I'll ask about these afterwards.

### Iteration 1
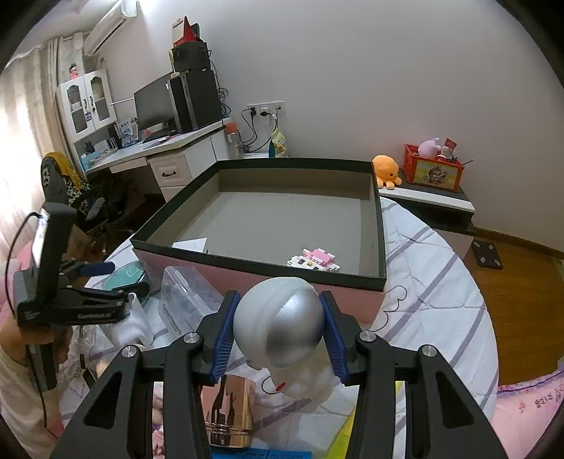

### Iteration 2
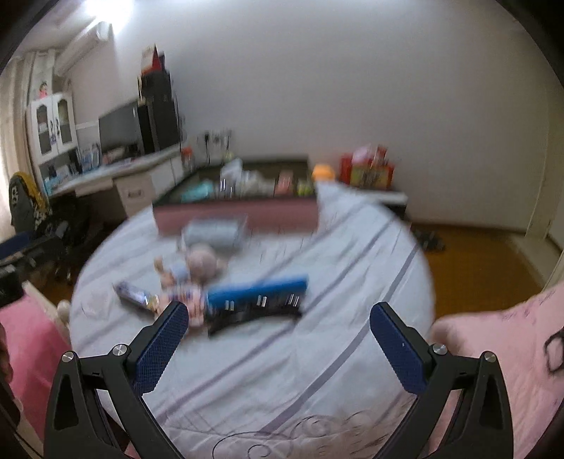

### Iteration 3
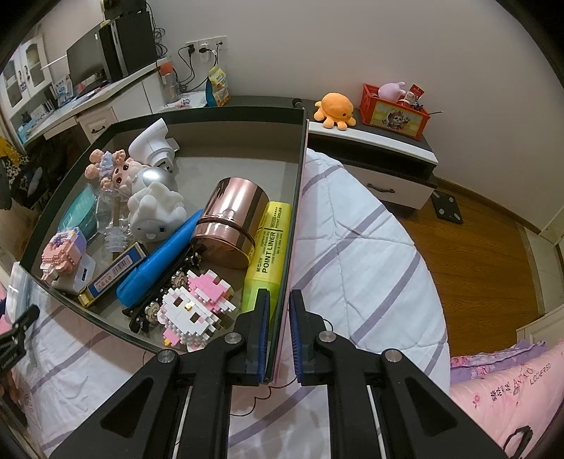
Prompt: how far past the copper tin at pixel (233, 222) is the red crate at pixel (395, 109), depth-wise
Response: approx. 620 mm

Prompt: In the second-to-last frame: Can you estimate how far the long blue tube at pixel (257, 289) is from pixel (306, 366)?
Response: approx. 88 mm

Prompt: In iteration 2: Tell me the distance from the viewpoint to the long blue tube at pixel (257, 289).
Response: approx. 208 mm

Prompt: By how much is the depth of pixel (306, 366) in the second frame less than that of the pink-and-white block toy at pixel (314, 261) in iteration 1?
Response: 49 mm

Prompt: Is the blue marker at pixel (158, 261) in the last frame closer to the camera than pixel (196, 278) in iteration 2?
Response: yes

